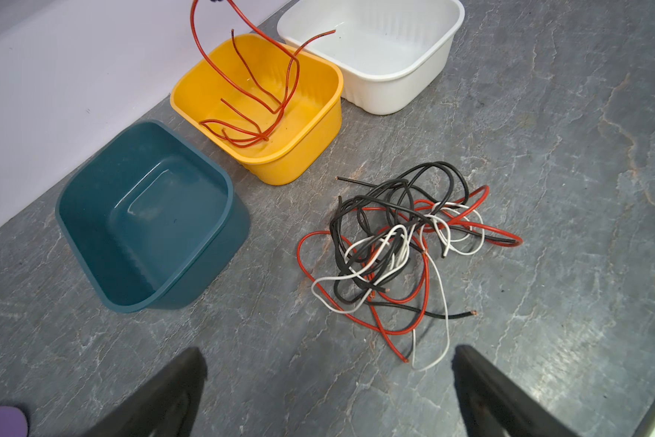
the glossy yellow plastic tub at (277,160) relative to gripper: left 0.046 m; up 0.018 m; forward 0.214 m
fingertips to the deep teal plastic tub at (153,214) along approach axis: 0.265 m
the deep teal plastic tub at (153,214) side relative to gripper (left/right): left
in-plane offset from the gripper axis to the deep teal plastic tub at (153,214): left 0.239 m; down 0.067 m
